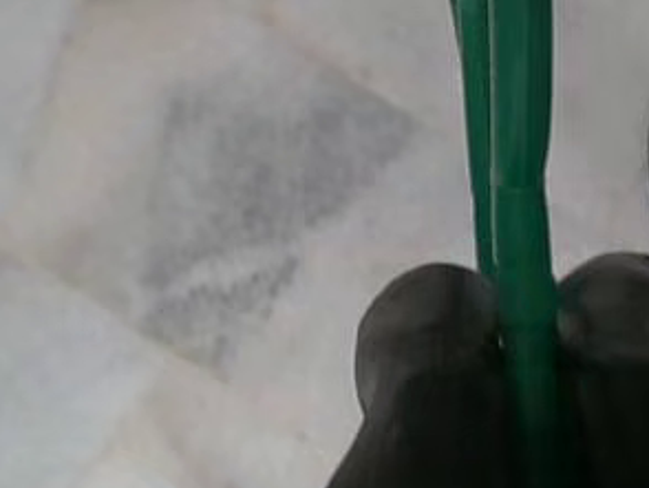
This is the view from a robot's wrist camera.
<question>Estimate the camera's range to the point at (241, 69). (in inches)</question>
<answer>24.3 in</answer>
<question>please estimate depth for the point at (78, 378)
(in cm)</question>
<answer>71.9 cm</answer>
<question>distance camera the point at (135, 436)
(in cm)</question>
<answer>70.8 cm</answer>
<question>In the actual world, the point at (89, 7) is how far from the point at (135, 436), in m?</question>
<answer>0.319 m</answer>
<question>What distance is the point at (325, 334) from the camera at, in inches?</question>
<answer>25.7 in</answer>
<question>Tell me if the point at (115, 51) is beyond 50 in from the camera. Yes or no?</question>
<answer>no</answer>
